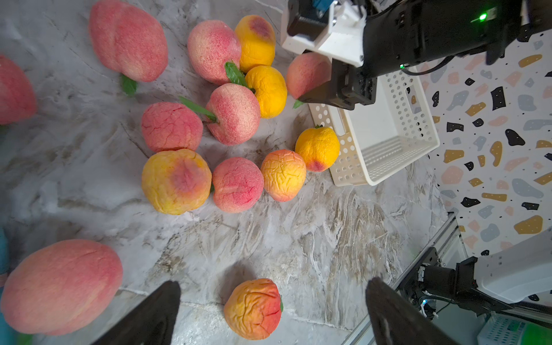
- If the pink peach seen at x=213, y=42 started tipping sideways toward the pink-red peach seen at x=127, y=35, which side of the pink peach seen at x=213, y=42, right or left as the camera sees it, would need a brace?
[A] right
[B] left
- B
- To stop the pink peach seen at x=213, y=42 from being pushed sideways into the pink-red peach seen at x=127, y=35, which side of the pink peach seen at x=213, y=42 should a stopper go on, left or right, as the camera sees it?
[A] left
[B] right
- A
